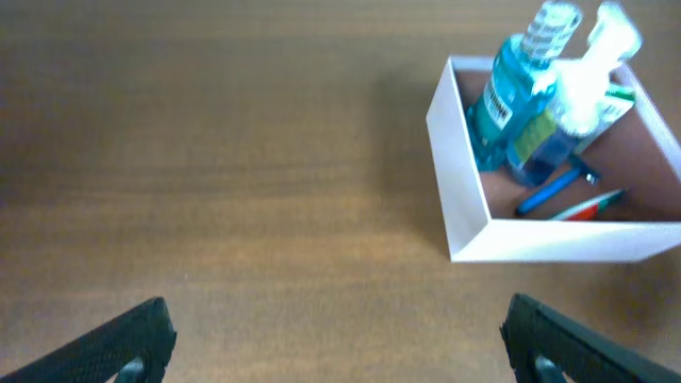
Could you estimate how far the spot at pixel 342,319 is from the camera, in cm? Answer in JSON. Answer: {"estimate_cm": 31.0}
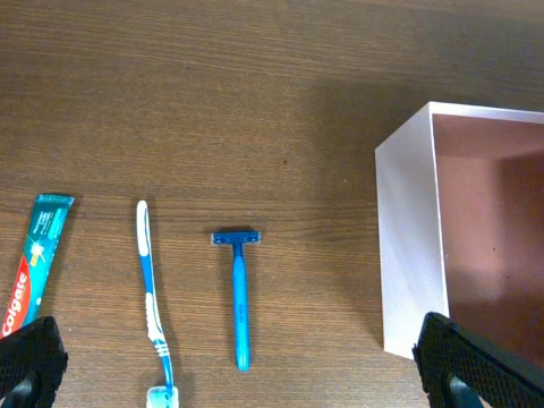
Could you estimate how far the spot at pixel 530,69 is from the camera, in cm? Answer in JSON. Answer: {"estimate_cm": 43.8}
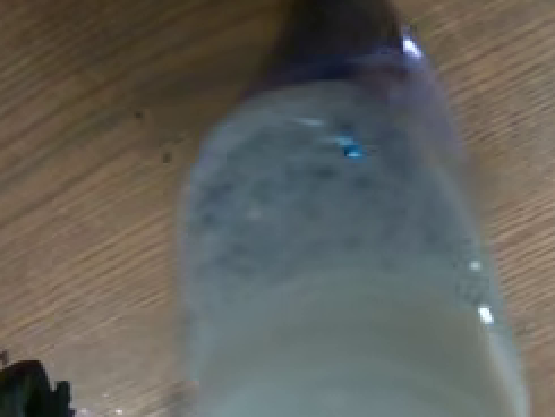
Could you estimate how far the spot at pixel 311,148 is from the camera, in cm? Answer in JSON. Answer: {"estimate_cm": 9.7}
